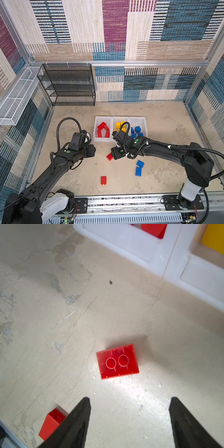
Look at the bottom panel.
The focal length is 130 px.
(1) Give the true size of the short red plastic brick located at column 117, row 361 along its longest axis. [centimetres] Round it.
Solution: 5 cm
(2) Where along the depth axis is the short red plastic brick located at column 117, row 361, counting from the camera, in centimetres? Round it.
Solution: 15 cm
